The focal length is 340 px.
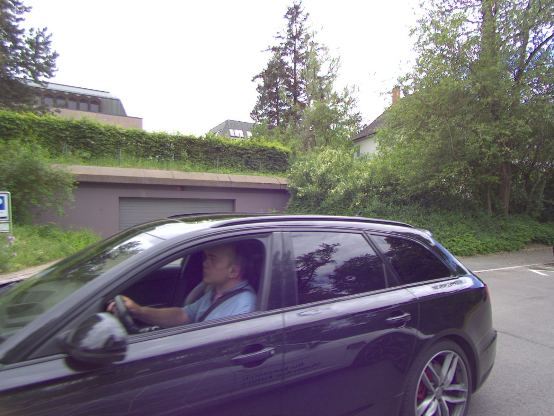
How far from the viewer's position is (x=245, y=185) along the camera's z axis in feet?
60.4

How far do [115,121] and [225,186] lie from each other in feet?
19.8

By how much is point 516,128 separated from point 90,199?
54.6 feet

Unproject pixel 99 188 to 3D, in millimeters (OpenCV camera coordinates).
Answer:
(-7726, -812, 14916)

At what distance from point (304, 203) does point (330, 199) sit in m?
2.14

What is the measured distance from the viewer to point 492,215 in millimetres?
13918

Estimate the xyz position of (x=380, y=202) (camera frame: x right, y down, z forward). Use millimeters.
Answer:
(4112, -212, 13557)

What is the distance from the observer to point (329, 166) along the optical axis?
18.2 m

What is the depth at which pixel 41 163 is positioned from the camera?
36.6ft

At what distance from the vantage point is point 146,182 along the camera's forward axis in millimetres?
15927

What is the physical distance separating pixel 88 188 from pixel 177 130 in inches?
208

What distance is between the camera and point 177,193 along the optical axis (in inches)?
653

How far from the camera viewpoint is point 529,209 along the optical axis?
14621mm

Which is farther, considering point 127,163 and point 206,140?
point 206,140

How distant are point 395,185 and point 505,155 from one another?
469cm

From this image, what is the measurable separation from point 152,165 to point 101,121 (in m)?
2.96

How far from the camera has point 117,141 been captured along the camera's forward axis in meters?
16.7

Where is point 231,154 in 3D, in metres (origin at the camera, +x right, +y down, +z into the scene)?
(-2.58, -2.94, 19.43)

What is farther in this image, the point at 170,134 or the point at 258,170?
the point at 258,170

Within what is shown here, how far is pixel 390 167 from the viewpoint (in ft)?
50.4

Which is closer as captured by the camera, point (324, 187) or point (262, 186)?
point (324, 187)

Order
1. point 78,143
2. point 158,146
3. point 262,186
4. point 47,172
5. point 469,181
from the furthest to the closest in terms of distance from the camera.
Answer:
1. point 262,186
2. point 158,146
3. point 78,143
4. point 469,181
5. point 47,172

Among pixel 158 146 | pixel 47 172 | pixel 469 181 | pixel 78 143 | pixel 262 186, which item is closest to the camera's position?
pixel 47 172
